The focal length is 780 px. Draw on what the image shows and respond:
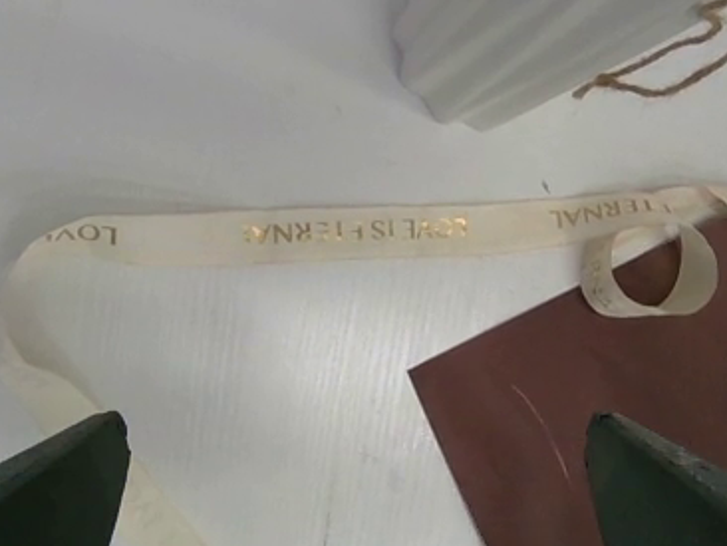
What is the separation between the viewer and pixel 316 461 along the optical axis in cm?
37.2

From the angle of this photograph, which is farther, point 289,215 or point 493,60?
point 289,215

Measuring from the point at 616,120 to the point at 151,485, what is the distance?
29.9 centimetres

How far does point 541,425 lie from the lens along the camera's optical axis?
0.400 meters

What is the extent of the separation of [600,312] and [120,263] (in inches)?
9.53

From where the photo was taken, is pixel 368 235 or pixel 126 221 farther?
pixel 368 235

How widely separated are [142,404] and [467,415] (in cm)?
15.9

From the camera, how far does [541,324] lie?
0.402m

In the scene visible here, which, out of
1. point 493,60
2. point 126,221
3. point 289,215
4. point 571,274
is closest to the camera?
point 493,60

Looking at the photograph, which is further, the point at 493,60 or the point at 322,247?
the point at 322,247

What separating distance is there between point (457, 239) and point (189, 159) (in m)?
0.135

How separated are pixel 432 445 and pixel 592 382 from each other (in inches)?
3.69

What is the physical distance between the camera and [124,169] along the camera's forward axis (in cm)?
35.7

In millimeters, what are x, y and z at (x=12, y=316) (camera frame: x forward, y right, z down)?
(336, -152, 19)

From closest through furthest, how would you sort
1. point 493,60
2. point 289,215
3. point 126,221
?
point 493,60 → point 126,221 → point 289,215

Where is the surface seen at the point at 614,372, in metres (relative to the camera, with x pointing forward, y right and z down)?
(0.411, 0.133, 0.053)

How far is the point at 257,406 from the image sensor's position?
0.366 m

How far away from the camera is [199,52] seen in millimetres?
368

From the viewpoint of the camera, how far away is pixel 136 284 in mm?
356

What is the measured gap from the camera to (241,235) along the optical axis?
1.202 ft

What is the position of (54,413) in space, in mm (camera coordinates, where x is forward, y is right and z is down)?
(342, -138, 63)

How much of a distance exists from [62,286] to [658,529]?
0.295 meters

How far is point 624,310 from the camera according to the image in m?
0.409
